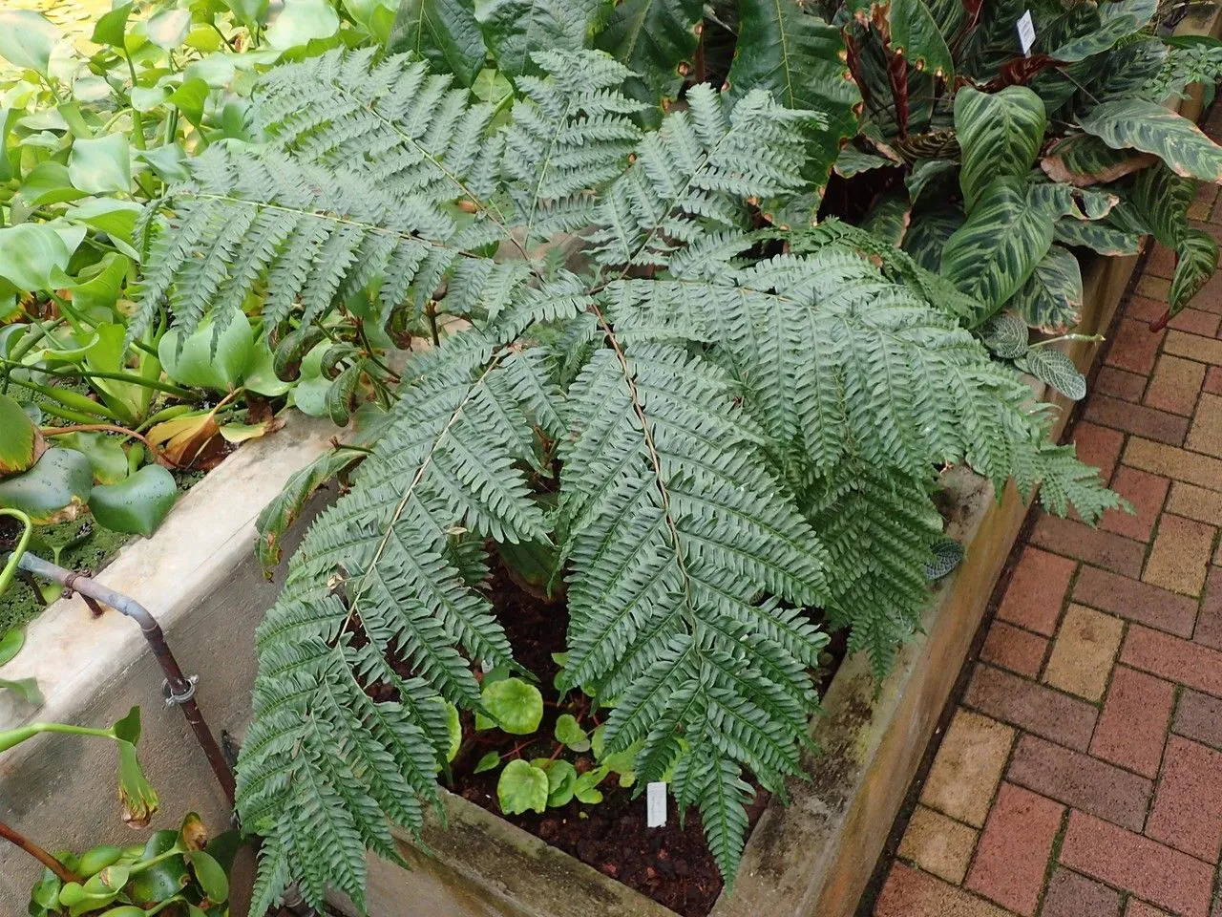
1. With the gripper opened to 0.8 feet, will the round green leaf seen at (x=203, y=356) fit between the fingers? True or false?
true
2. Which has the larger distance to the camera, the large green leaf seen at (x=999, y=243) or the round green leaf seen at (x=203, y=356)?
the large green leaf
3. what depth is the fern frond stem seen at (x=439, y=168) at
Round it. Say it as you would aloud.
six feet
